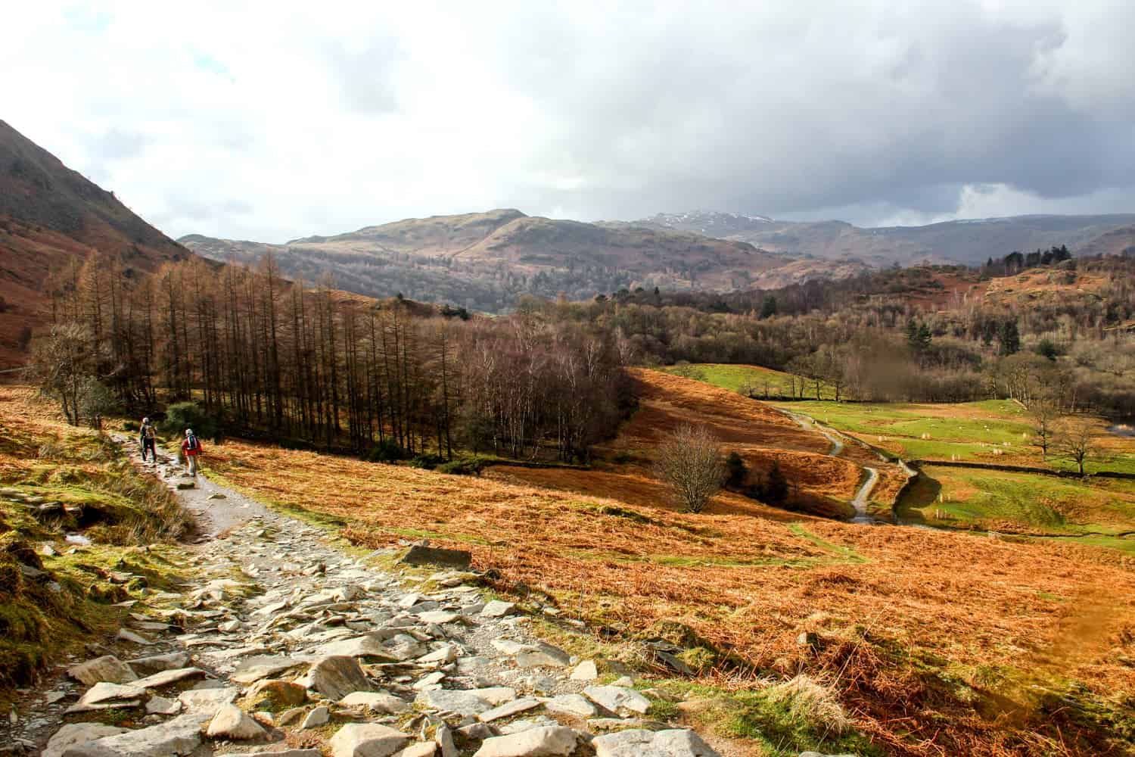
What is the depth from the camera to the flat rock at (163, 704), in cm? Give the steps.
Edge pixels: (145, 704), (181, 706)
Real span across the line of sight: about 32.8 cm
Span in pixels = sqrt((181 - 145)^2 + (706 - 704)^2) = 36 px
Focal length: about 570 px
Distance from the camera = focal length * real span / span in pixels = 570 * 32.8 / 36 = 519.3 cm
